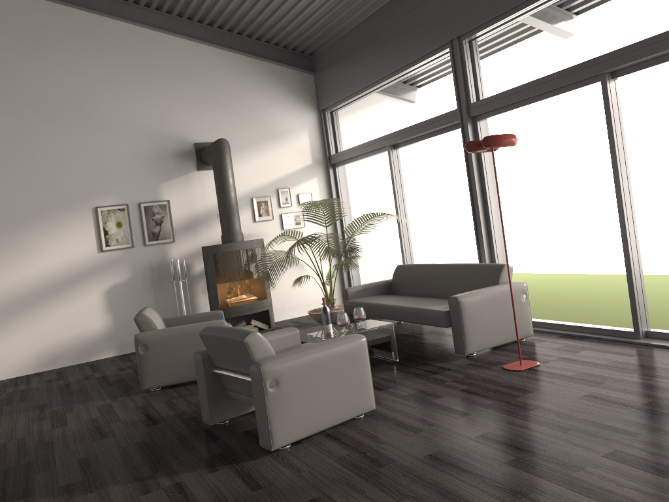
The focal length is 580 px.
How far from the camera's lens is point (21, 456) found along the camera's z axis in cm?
396

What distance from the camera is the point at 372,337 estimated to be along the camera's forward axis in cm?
513

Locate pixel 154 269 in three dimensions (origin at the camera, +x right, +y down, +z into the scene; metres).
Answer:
(-2.40, 0.55, 7.70)

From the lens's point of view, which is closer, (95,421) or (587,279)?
(95,421)

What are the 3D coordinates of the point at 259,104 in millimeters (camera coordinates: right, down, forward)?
(-1104, -1833, 8541)

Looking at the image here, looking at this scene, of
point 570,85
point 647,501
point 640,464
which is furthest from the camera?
point 570,85

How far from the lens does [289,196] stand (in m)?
8.66

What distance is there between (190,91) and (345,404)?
5.72 metres

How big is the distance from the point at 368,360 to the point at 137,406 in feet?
7.23

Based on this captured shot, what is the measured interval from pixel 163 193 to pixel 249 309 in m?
1.97

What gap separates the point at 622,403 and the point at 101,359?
605cm

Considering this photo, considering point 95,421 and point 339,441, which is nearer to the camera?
point 339,441

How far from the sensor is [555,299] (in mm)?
7233

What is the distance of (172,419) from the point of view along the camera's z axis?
14.3ft

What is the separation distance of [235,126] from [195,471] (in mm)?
5840

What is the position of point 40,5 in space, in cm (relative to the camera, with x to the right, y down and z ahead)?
(-368, -279, 725)

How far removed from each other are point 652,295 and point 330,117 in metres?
5.04

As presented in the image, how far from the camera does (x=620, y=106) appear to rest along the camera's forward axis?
480cm

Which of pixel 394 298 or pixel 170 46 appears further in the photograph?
pixel 170 46

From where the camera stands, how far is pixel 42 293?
707 cm

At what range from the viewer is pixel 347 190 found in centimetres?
904

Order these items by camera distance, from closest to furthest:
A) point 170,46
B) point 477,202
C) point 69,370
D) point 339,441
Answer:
1. point 339,441
2. point 477,202
3. point 69,370
4. point 170,46

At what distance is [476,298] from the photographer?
197 inches
